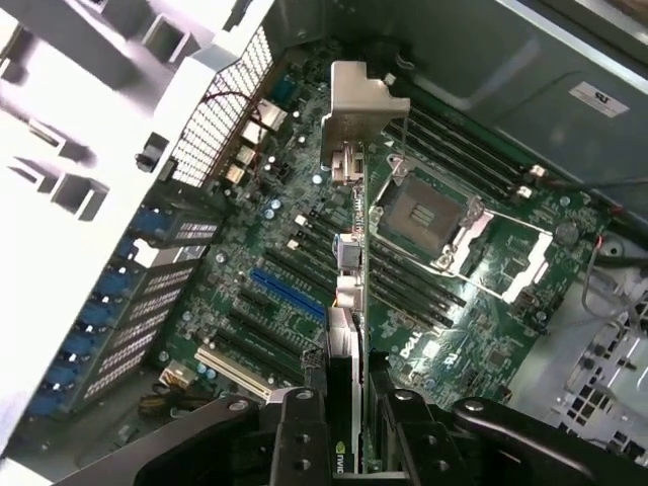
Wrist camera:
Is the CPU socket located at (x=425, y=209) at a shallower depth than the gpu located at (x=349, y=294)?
No.
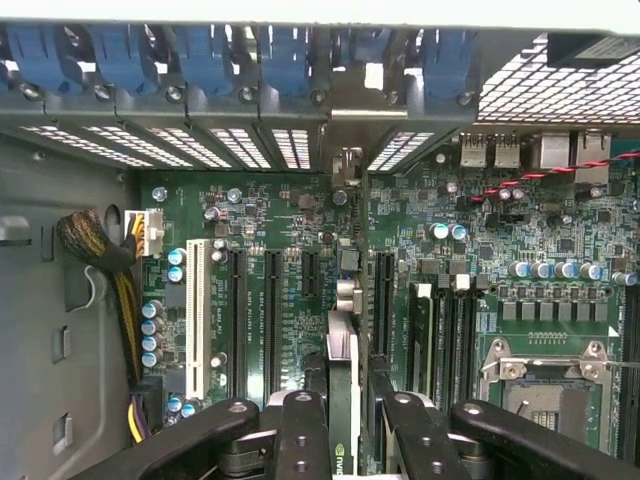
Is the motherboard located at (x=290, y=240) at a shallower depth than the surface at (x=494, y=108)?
No.
